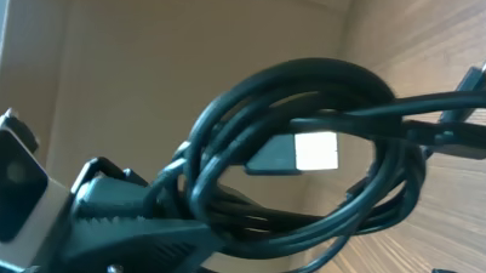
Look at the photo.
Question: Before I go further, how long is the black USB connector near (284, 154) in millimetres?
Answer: 27 millimetres.

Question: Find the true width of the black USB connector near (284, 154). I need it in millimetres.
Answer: 12 millimetres.

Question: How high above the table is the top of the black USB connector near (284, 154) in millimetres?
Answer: 218 millimetres.

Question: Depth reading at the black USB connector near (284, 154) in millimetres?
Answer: 122 millimetres.

